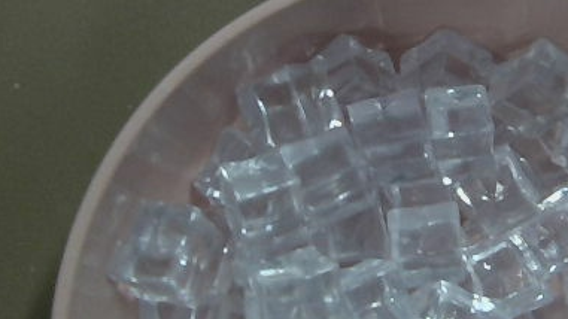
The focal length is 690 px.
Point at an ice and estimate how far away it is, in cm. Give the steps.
Position in the image: (170, 258)
Edges: (118, 247), (224, 259)
Apparent span = √((224 - 118)² + (259 - 247)²) = 107 px
Actual span ≈ 3.1 cm
Distance from the camera = focal length × actual span / apparent span = 690 × 3.1 / 107 = 20.0 cm
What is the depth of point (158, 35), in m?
0.261
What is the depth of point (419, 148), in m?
0.220
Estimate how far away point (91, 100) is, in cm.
25.6
